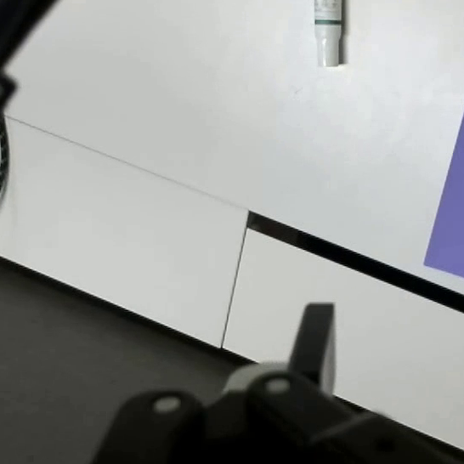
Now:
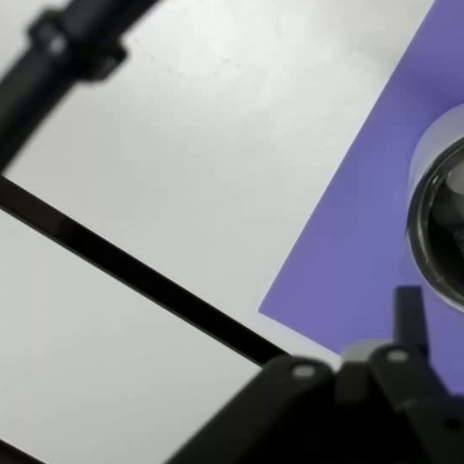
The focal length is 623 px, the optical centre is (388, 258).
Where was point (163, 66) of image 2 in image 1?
[339, 132]
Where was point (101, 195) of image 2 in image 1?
[320, 215]
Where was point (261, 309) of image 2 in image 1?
[425, 263]
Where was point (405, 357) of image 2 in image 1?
on the gripper
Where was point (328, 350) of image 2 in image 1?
out of view
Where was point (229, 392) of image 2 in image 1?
[416, 322]
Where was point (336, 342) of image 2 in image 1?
out of view
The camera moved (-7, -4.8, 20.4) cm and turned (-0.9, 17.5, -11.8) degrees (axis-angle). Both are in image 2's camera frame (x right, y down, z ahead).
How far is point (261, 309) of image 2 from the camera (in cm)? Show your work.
Same point in image 1: (425, 263)
Lens distortion: small
Corrected for the turn = (425, 263) rotated by (0.9, -17.5, 11.8) degrees = (232, 241)
Parallax in y = 241 - 309 = -68 px
Pixels from centre = 241 - 258 = -17 px
Depth = (focal length · move down - pixels from centre · move ahead) / parallax = (623 · (-4.8) - (-17) · 20.4) / (-68) = (-2990.4 - (-346.8)) / (-68) = -2643.6 / (-68) = 38.9 cm
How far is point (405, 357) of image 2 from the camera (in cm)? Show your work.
Same point in image 1: it moves with the camera, so can't triangulate
Depth ≈ 12.5 cm
